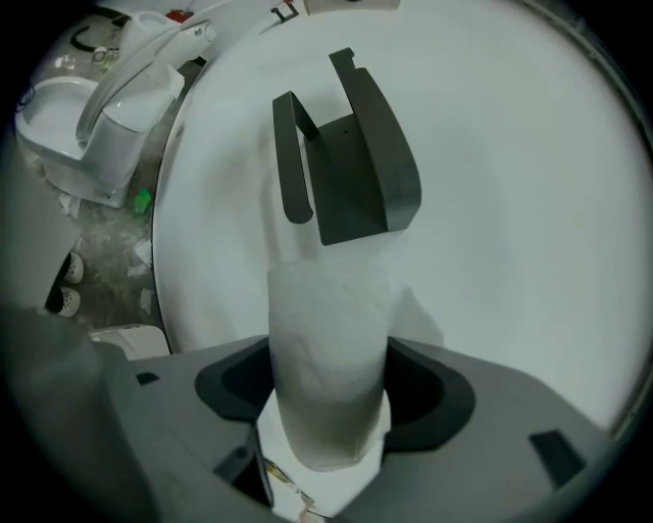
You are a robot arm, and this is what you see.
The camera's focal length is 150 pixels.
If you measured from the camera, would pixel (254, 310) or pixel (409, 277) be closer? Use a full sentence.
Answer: Looking at pixel (254, 310) and pixel (409, 277), the camera sits closer to pixel (409, 277).
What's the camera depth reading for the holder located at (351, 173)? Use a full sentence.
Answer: The image puts the holder located at (351, 173) at a depth of 16.9 centimeters.
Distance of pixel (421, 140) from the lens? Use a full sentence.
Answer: The camera depth at pixel (421, 140) is 13.7 centimeters.
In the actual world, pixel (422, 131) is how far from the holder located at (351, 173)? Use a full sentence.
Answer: The direct distance between pixel (422, 131) and the holder located at (351, 173) works out to 10.5 centimeters.
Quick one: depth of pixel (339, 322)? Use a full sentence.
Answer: From the viewpoint of this photo, pixel (339, 322) is 6.5 centimeters away.
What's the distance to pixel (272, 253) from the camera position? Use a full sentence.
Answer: Pixel (272, 253) is at a depth of 22.0 centimeters.
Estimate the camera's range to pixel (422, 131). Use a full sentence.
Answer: From the viewpoint of this photo, pixel (422, 131) is 13.5 centimeters away.
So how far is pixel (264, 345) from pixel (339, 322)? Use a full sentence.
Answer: The segment joining pixel (264, 345) and pixel (339, 322) has a length of 4.1 centimeters.
